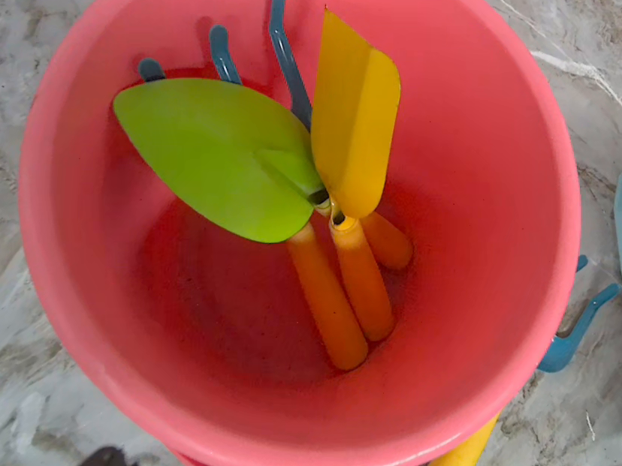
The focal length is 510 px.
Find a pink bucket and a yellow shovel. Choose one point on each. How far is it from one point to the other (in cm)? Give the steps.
Pink bucket: at (546, 150), depth: about 22.2 cm
Yellow shovel: at (356, 118), depth: about 22.1 cm
Gap in the image plane: about 8.4 cm
Depth gap = 22.2 - 22.1 = 0.1 cm
Distance = sqrt(gap in the image plane^2 + depth gap^2) = sqrt(8.4^2 + 0.1^2) = 8.4 cm
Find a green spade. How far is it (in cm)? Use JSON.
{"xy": [219, 157], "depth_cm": 22.5}
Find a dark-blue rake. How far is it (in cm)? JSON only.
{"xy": [286, 49], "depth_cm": 25.6}
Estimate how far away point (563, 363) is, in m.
0.37
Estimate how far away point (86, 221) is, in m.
0.19
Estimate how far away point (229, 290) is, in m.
0.33
